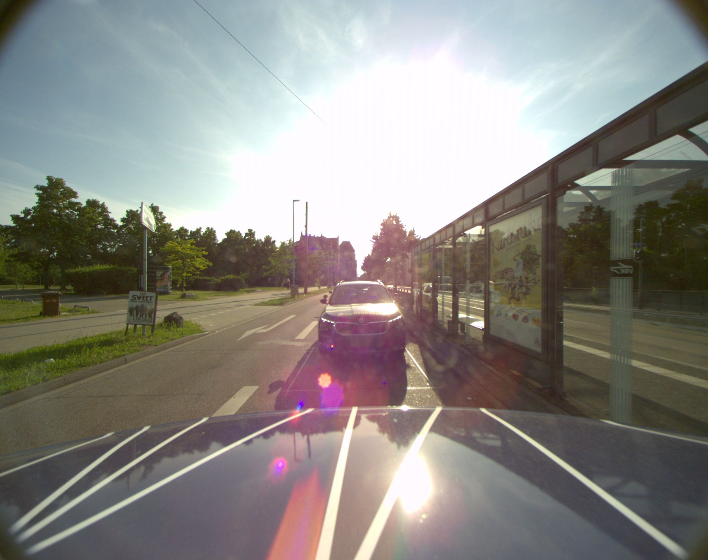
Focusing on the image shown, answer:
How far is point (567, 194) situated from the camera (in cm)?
245

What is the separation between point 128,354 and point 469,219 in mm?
7770

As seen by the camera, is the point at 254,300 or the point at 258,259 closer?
the point at 254,300

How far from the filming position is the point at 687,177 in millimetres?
2571

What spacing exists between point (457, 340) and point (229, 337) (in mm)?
6647

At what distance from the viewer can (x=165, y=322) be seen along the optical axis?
31.1 ft

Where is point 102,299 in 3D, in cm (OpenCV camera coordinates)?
(-1948, 130, 1912)

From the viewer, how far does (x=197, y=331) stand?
8.19 m

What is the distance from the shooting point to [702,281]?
18578 mm

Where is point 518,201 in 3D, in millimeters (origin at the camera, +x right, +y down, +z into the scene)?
(2101, -1051, 3208)

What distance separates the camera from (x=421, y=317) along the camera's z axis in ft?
25.7

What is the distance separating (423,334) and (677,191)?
5099 millimetres

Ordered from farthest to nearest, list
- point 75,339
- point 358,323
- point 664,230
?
point 664,230
point 75,339
point 358,323

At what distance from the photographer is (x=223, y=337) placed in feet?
25.6

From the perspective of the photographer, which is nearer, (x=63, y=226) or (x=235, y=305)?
(x=235, y=305)

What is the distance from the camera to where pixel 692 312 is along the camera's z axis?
10.3 metres

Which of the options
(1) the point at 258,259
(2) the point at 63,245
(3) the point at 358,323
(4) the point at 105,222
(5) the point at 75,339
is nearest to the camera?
(3) the point at 358,323

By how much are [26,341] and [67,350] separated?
1939 millimetres

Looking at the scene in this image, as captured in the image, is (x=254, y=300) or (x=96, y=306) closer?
(x=96, y=306)

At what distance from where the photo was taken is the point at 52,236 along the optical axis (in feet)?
93.5

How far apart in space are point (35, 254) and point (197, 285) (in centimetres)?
2023

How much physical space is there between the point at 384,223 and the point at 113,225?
44771 mm

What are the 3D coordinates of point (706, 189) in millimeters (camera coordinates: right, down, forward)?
(3891, -1032, 2755)
